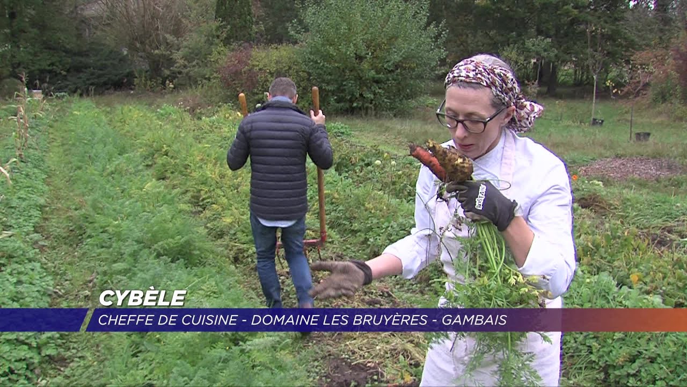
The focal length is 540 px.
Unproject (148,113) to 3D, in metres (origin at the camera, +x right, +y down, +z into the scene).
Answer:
(-5.17, -2.11, 14.38)

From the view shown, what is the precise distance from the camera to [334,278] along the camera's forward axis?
211 cm

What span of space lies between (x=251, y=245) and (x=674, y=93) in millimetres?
18746

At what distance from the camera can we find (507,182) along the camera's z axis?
78.1 inches

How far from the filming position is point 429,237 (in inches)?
90.0

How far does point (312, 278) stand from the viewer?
530 cm

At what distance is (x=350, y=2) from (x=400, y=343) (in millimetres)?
14575

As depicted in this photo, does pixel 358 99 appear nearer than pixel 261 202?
No

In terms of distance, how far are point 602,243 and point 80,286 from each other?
15.5ft

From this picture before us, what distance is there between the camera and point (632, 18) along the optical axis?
1001 inches

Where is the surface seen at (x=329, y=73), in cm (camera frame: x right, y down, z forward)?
(-43, -379, 1722)

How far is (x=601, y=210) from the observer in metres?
6.78

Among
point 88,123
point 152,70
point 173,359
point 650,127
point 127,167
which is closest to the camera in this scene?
point 173,359

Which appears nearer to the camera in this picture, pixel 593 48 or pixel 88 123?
pixel 88 123

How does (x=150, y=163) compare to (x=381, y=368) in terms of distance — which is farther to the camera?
(x=150, y=163)

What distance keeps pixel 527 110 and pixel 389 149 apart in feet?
28.5

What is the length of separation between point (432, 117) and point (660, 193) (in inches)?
397

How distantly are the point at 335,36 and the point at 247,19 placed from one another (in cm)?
759

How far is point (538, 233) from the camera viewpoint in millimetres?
1884

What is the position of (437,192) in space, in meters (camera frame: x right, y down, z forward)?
(0.36, -0.01, 2.08)

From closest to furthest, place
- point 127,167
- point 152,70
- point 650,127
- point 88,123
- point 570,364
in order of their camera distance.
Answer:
1. point 570,364
2. point 127,167
3. point 88,123
4. point 650,127
5. point 152,70

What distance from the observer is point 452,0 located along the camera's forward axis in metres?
30.9

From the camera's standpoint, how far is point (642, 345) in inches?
143
